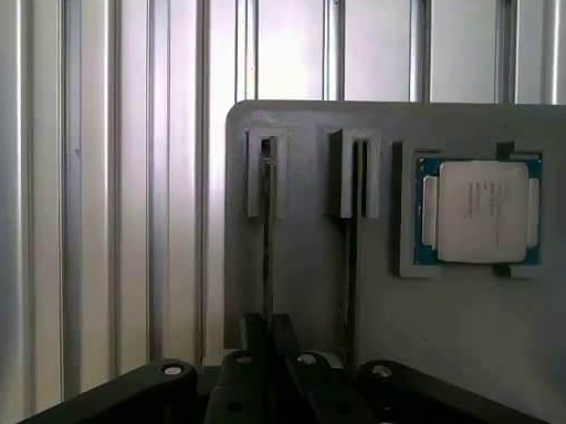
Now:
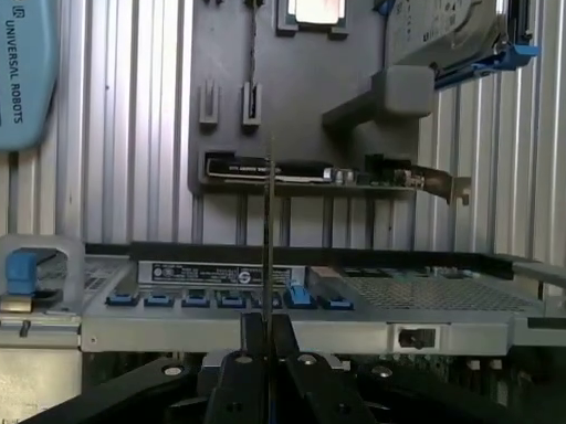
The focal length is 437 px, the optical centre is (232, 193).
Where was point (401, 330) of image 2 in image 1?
out of view
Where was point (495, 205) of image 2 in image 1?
out of view
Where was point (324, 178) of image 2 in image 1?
out of view
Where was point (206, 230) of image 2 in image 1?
out of view
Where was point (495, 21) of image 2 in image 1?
out of view
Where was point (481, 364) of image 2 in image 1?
out of view
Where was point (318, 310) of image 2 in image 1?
out of view
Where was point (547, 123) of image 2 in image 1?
out of view
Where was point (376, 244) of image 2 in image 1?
out of view
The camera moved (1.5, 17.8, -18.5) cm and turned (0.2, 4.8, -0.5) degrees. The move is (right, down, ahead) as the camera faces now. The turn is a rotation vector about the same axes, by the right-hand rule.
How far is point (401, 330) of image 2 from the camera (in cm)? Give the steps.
Match in image 1: out of view, so can't triangulate
Depth by eye: about 22.6 cm
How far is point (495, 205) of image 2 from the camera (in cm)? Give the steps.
Match in image 1: out of view, so can't triangulate
Depth by eye: about 40.9 cm
